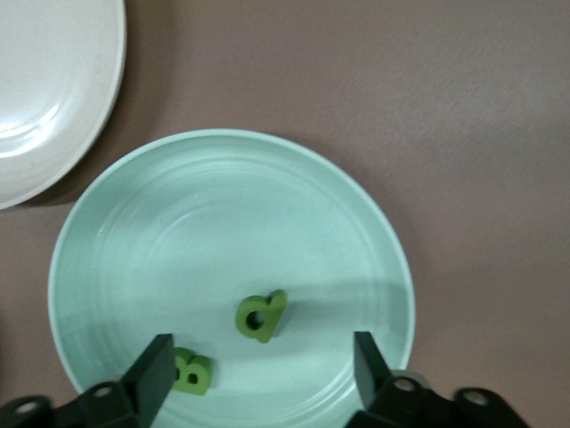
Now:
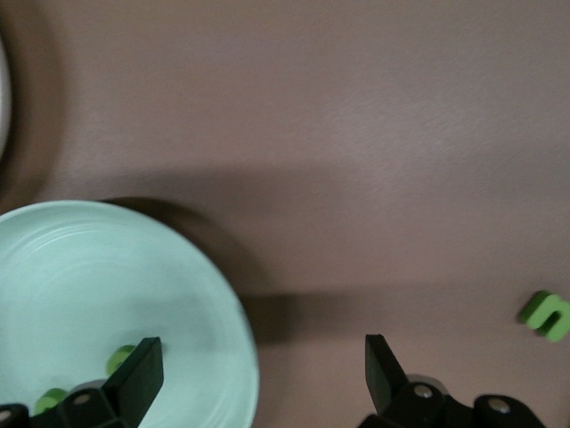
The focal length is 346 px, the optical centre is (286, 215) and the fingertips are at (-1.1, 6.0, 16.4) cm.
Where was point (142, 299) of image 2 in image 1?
[269, 243]
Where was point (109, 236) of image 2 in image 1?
[232, 175]
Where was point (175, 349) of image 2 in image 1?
[309, 301]
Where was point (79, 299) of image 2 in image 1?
[199, 249]
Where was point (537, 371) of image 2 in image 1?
out of view
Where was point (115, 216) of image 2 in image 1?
[244, 148]
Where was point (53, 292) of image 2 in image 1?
[171, 244]
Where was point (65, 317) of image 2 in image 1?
[184, 271]
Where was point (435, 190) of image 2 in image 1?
out of view
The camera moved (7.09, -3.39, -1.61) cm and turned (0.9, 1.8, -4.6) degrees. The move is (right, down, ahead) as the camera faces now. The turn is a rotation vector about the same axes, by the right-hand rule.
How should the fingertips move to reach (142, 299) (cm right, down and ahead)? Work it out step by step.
Same point in image 1: (269, 243)
Lens distortion: small
Without the rotation = (269, 243) rotated by (-0.9, -1.8, 4.6) degrees = (256, 247)
Disparity in x = 256 − 142 = 114 px
Pixels from centre = 256 − 286 = -30 px
Depth = (focal length × move right − pixels from centre × move ahead) ÷ disparity = (346 × 7.09 − (-30) × (-1.61)) ÷ 114 = (2453.14 − 48.3) ÷ 114 = 2404.84 ÷ 114 = 21.1 cm
Right of the camera = (x − centre x) × depth ÷ focal length = (142 − 286) × 21.1 ÷ 346 = -8.8 cm
Down from the camera = (y − centre y) × depth ÷ focal length = (299 − 215) × 21.1 ÷ 346 = 5.1 cm
Offset = (right, down, depth) − fingertips = (-8.8, 5.1, 21.1) − (-1.1, 6.0, 16.4) = (-7.7, -0.9, 4.7) cm
Between the fingers? no
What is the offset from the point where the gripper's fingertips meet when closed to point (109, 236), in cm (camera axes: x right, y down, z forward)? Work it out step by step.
Same point in image 1: (232, 175)
Lens distortion: small
Without the rotation = (232, 175) rotated by (-0.9, -1.8, 4.6) degrees = (224, 176)
Disparity in x = 224 − 109 = 115 px
Pixels from centre = 224 − 286 = -62 px
Depth = (focal length × move right − pixels from centre × move ahead) ÷ disparity = (346 × 7.09 − (-62) × (-1.61)) ÷ 115 = (2453.14 − 99.82) ÷ 115 = 2353.32 ÷ 115 = 20.5 cm
Right of the camera ≈ -10.7 cm
Down from the camera ≈ 1.3 cm
Offset = (right, down, depth) − fingertips = (-10.7, 1.3, 20.5) − (-1.1, 6.0, 16.4) = (-9.6, -4.7, 4.1) cm
Between the fingers? no
